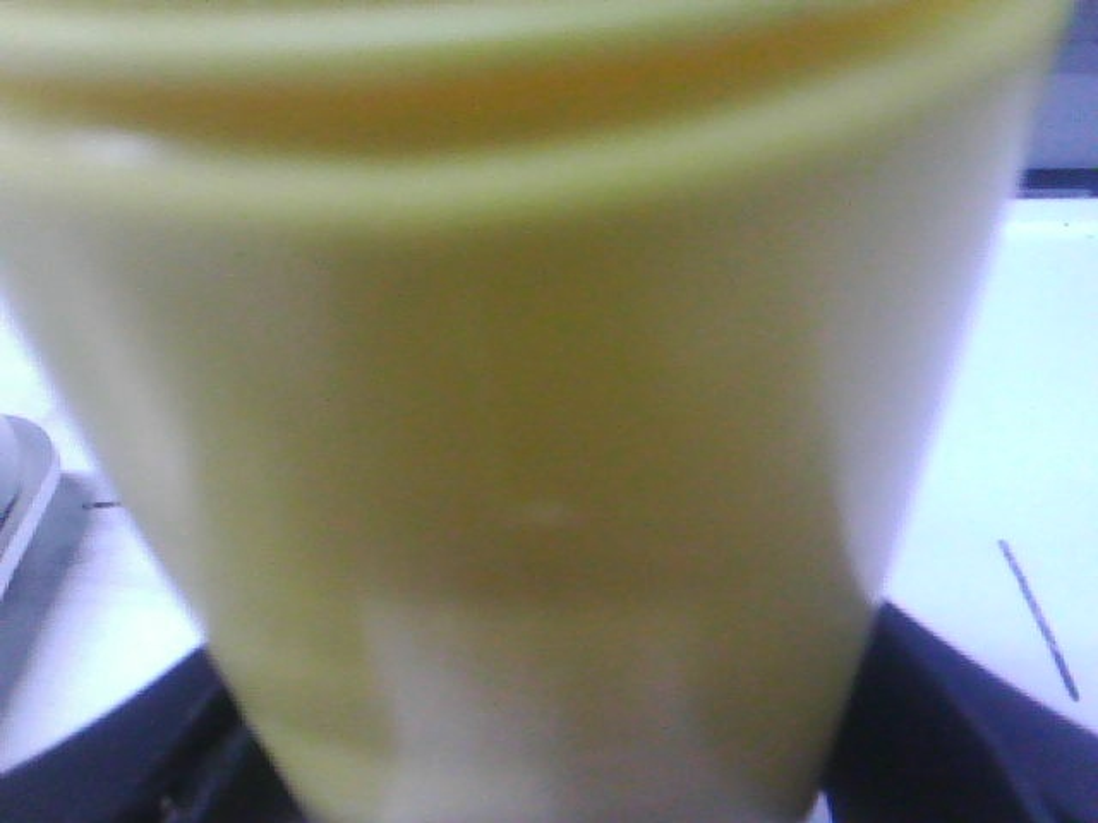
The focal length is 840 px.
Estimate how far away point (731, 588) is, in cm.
8.5
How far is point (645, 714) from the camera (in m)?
0.078
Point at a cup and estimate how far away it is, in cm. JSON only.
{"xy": [498, 347], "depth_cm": 7.9}
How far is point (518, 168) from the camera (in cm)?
11.8
